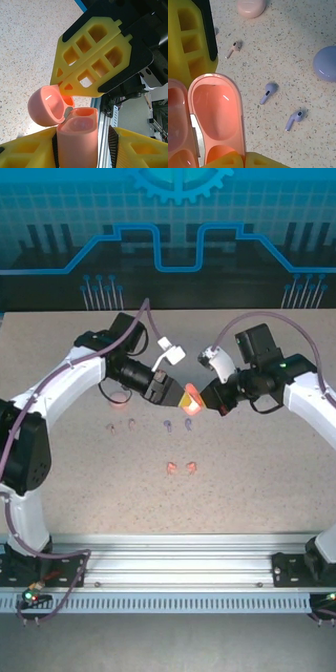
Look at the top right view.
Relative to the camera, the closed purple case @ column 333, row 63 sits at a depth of 26.1 cm.
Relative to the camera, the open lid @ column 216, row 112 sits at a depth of 8.4 cm.
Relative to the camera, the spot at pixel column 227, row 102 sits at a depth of 8.0 cm.
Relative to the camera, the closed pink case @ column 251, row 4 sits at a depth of 32.2 cm.
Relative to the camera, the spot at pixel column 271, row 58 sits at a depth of 30.7 cm.
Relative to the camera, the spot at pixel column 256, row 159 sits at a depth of 8.1 cm.
